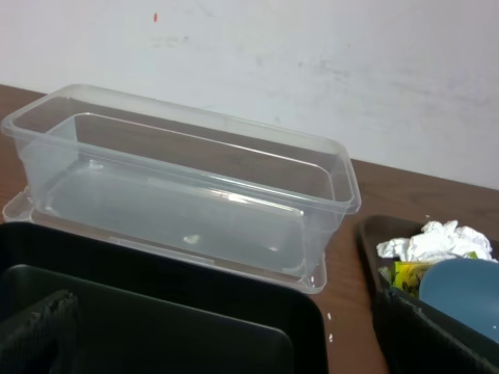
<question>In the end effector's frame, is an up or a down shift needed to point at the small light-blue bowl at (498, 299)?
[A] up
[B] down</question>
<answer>B</answer>
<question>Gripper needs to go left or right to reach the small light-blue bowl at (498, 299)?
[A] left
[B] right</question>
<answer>B</answer>
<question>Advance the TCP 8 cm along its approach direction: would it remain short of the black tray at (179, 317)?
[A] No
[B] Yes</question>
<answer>B</answer>
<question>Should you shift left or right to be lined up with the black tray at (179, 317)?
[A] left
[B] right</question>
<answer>A</answer>
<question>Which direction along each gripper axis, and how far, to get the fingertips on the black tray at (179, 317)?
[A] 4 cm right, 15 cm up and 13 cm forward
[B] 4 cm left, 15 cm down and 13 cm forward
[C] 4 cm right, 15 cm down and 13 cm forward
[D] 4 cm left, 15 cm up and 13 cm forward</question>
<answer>B</answer>
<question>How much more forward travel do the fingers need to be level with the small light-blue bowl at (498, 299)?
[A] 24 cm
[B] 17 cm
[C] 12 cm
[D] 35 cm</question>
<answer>B</answer>
